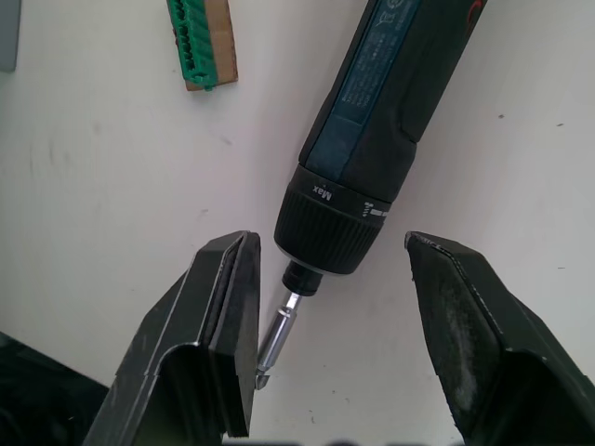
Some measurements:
farther object (the spot at pixel [208, 167] | the spot at pixel [548, 116]) = the spot at pixel [208, 167]
Euclidean distance the spot at pixel [219, 224] to the spot at pixel [91, 232] = 8 cm
the spot at pixel [482, 224] camera range = 14 cm
the spot at pixel [548, 116]–the spot at pixel [482, 224] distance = 4 cm
the spot at pixel [508, 215] camera depth = 14 cm
farther target (the spot at pixel [91, 232], the spot at pixel [371, 360]) = the spot at pixel [91, 232]
the spot at pixel [219, 224] camera depth = 18 cm
measured distance the spot at pixel [371, 360] to the spot at pixel [208, 167] = 12 cm
